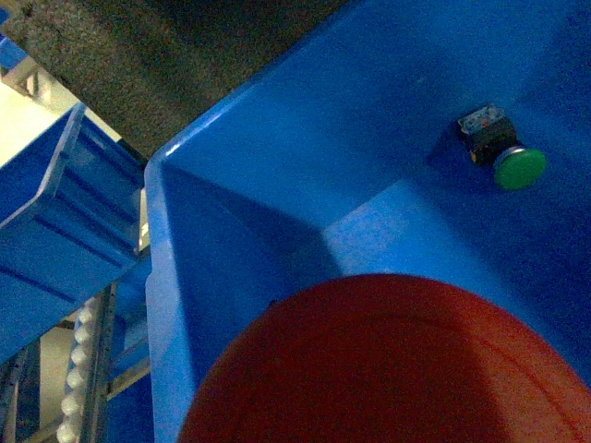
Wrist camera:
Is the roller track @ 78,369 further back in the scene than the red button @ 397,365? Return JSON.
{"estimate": true}
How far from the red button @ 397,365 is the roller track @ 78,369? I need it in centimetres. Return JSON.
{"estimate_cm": 55.9}
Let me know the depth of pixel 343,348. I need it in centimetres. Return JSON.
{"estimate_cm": 6.5}
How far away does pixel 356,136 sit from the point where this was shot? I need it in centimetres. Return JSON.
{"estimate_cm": 30.5}
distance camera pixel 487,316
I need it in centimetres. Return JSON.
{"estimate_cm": 6.9}
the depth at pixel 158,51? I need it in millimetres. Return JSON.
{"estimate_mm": 236}
